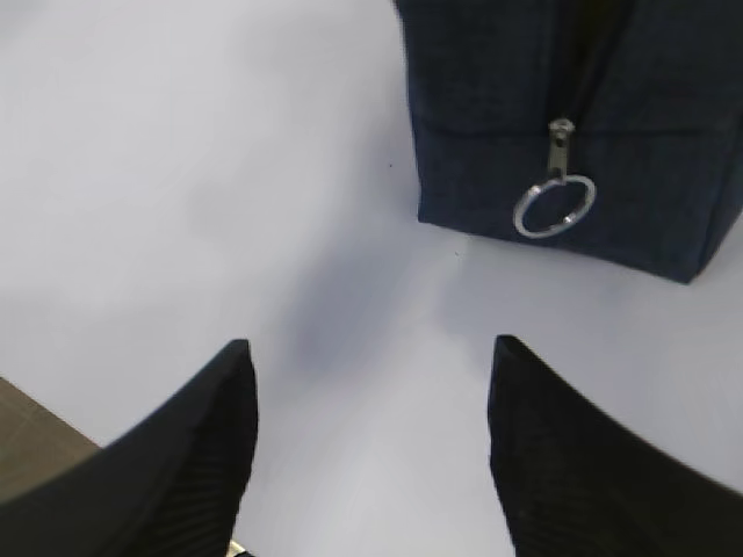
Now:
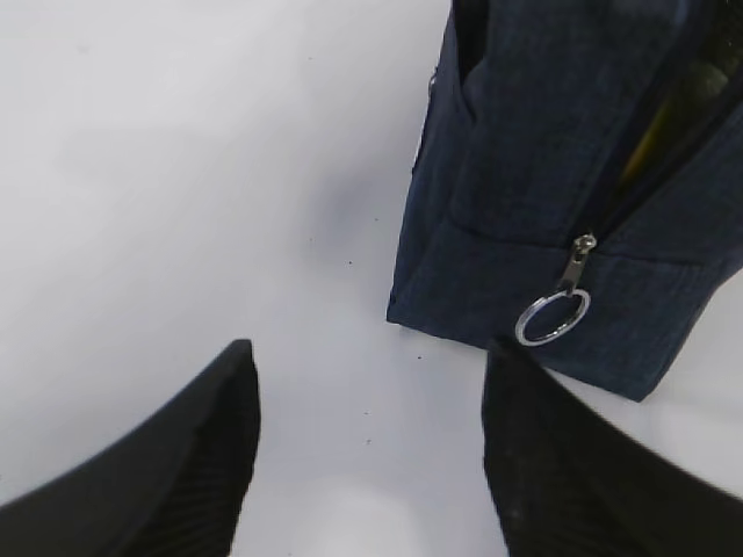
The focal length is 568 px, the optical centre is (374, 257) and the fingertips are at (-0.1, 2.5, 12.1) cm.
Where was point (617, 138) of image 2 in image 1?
[553, 11]
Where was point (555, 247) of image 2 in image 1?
[531, 135]
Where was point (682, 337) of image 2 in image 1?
[718, 210]
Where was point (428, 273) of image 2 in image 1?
[427, 174]
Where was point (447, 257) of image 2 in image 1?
[431, 161]
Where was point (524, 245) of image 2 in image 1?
[497, 139]
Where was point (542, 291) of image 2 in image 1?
[533, 180]
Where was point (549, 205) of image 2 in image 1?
[508, 93]
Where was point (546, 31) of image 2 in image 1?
out of view
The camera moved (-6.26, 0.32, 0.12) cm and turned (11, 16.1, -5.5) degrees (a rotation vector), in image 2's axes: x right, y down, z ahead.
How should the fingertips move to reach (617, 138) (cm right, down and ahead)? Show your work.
Same point in image 1: (553, 11)
Lens distortion: small
Without the rotation = (553, 11) rotated by (-11, -16.1, 5.5) degrees = (398, 150)
Shift in x = 398 - 617 = -219 px
Pixels from centre = 398 - 374 = 24 px
Depth = (focal length * move right - pixels from centre * move ahead) / shift = (568 * (-6.26) - 24 * 0.12) / (-219) = (-3555.68 - 2.88) / (-219) = -3558.56 / (-219) = 16.2 cm
Right of the camera = (x - centre x) * depth / focal length = (617 - 374) * 16.2 / 568 = 6.9 cm
Down from the camera = (y - centre y) * depth / focal length = (138 - 257) * 16.2 / 568 = -3.4 cm
Offset = (right, down, depth) - fingertips = (6.9, -3.4, 16.2) - (-0.1, 2.5, 12.1) = (7.0, -5.9, 4.1) cm
Would closing now pinch that exact spot? no
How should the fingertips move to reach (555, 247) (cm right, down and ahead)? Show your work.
Same point in image 1: (531, 135)
Lens distortion: small
Without the rotation = (531, 135) rotated by (-11, -16.1, 5.5) degrees = (371, 256)
Shift in x = 371 - 555 = -184 px
Pixels from centre = 371 - 374 = -3 px
Depth = (focal length * move right - pixels from centre * move ahead) / shift = (568 * (-6.26) - (-3) * 0.12) / (-184) = (-3555.68 - (-0.36)) / (-184) = -3555.32 / (-184) = 19.3 cm
Right of the camera = (x - centre x) * depth / focal length = (555 - 374) * 19.3 / 568 = 6.2 cm
Down from the camera = (y - centre y) * depth / focal length = (247 - 257) * 19.3 / 568 = -0.3 cm
Offset = (right, down, depth) - fingertips = (6.2, -0.3, 19.3) - (-0.1, 2.5, 12.1) = (6.3, -2.8, 7.2) cm
Would closing now pinch that exact spot? no
